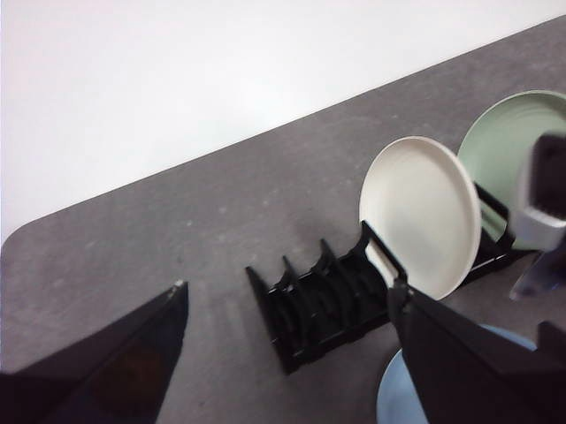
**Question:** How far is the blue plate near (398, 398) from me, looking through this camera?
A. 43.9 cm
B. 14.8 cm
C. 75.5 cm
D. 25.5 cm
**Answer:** A. 43.9 cm

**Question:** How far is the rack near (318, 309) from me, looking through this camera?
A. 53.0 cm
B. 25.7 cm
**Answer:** A. 53.0 cm

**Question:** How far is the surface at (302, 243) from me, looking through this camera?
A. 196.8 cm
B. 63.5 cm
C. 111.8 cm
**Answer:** B. 63.5 cm

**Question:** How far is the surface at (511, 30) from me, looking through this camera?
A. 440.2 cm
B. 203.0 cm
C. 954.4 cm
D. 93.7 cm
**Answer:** D. 93.7 cm

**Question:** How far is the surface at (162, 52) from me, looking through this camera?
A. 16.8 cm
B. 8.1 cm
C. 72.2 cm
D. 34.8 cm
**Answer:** C. 72.2 cm

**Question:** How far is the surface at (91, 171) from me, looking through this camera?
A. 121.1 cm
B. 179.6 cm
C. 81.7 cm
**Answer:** C. 81.7 cm

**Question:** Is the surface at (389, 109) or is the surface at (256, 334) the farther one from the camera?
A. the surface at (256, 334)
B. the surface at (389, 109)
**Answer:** B. the surface at (389, 109)

